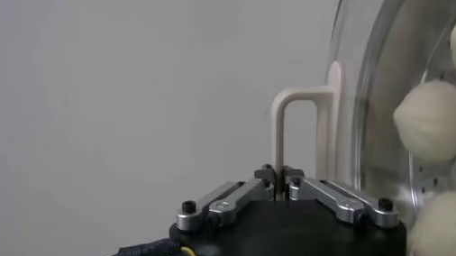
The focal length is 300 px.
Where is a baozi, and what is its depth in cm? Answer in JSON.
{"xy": [433, 118], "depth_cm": 26.3}
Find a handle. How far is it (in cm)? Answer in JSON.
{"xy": [297, 118], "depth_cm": 55.0}
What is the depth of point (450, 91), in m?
0.27
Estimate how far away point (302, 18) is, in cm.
52.0
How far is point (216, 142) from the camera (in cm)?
55.8
